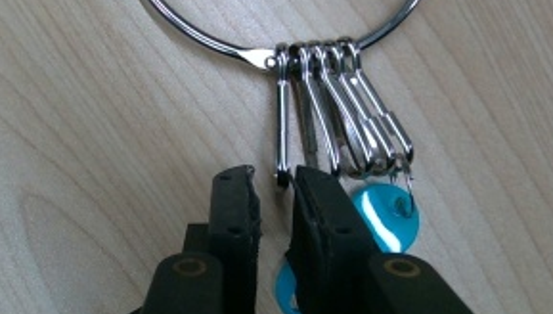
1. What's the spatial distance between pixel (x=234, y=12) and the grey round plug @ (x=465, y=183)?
I can't answer that: there isn't a grey round plug in the photo.
2. Judge whether pixel (x=402, y=288) lies more than 40 mm away from the camera. Reply YES or NO.
YES
3. Locate a blue round tag with one point.
(x=387, y=215)
4. Is the separation between pixel (x=532, y=288) and the camera under 270 mm? Reply YES or NO.
YES
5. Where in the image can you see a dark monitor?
This image doesn't seem to have a dark monitor in it.
